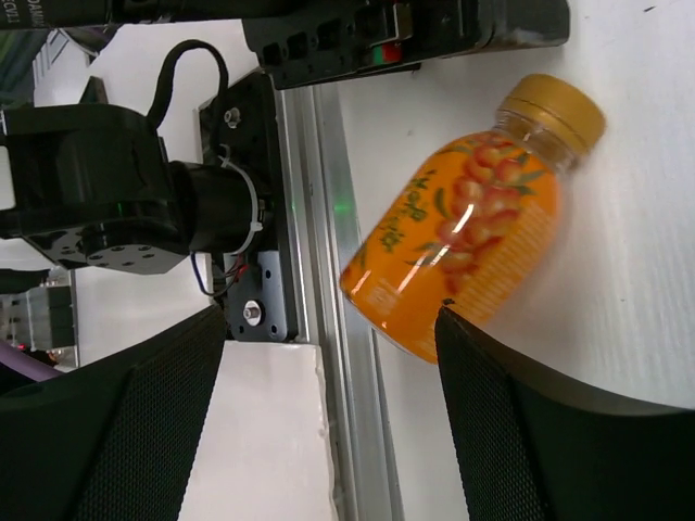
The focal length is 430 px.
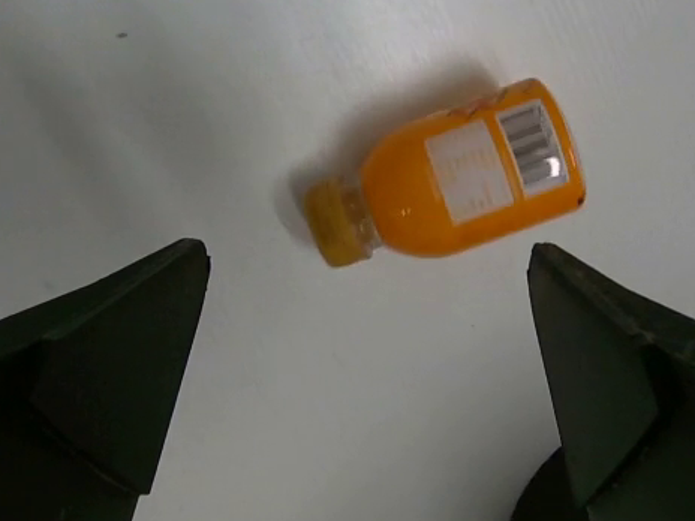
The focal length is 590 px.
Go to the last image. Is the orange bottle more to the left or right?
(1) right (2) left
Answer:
(1)
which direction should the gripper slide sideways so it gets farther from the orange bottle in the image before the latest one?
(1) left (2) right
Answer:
(1)
